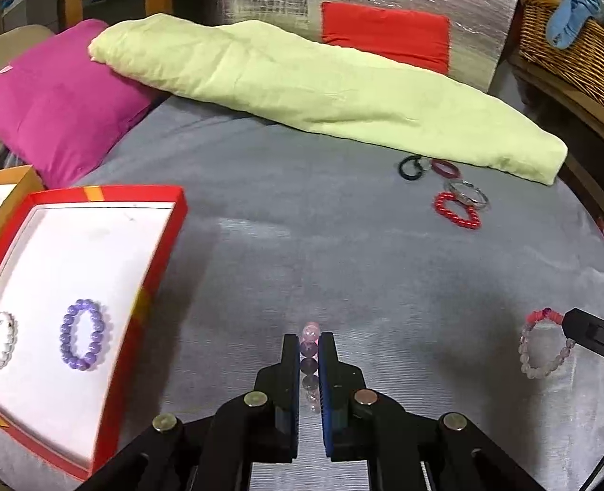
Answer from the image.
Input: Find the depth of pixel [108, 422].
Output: 13.5 centimeters
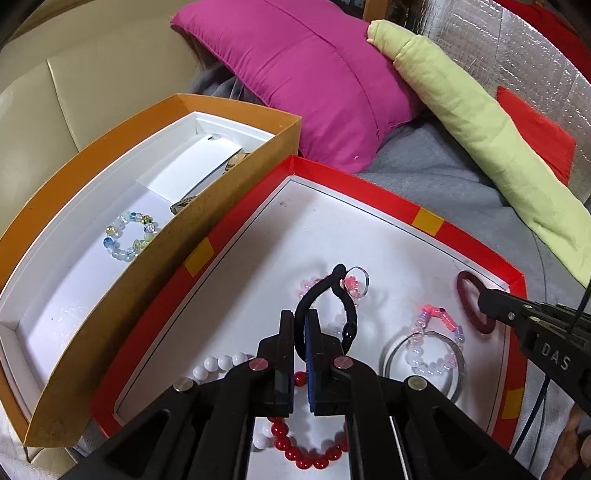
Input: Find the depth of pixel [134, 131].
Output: 23.0 centimeters
